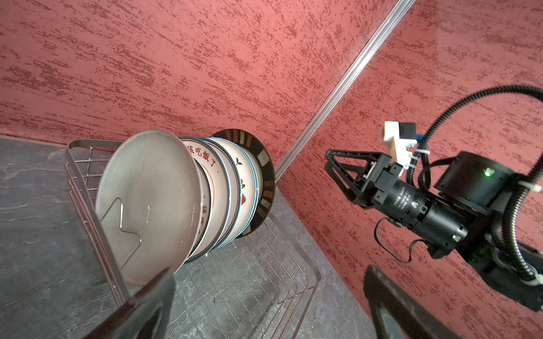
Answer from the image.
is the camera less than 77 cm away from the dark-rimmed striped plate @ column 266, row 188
Yep
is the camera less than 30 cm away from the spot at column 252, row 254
Nope
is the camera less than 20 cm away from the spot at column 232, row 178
Nope
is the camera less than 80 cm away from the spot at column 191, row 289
Yep
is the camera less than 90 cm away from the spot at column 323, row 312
Yep
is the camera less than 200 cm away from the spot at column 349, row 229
Yep
